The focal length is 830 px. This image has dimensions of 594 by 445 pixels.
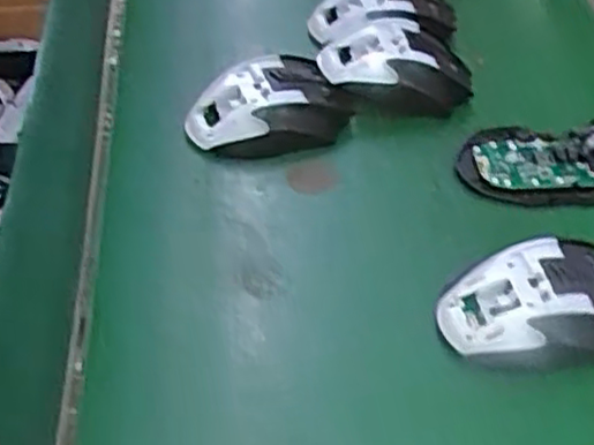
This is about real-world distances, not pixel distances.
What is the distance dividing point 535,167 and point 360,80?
136mm

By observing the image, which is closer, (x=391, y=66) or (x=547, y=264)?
(x=547, y=264)

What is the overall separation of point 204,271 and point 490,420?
0.629ft

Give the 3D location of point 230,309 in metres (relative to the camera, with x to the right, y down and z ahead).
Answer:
(-0.039, 0.051, 0.483)

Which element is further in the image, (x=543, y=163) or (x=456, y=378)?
(x=543, y=163)

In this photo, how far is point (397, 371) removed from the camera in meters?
0.47

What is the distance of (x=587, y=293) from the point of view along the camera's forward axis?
0.46 m

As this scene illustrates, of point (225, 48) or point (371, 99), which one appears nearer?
point (371, 99)

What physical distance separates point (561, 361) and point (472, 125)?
0.21 metres

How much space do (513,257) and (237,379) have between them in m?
0.17

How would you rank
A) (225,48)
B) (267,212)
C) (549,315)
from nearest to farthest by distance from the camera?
(549,315)
(267,212)
(225,48)

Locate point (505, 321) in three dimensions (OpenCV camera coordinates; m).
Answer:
(0.115, 0.055, 0.456)

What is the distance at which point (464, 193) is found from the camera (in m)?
0.55

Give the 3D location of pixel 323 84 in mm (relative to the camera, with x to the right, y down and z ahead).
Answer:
(19, -98, 592)

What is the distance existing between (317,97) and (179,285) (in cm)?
17.0

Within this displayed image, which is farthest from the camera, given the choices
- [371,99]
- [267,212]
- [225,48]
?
[225,48]

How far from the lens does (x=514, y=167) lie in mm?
565

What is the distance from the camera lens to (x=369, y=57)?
58.2 cm

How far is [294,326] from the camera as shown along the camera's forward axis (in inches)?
18.77

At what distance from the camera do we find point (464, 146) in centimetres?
58.2

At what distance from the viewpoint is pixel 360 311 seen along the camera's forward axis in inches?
18.93

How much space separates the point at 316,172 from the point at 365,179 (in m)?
0.03

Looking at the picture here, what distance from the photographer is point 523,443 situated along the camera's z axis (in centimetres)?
44.4
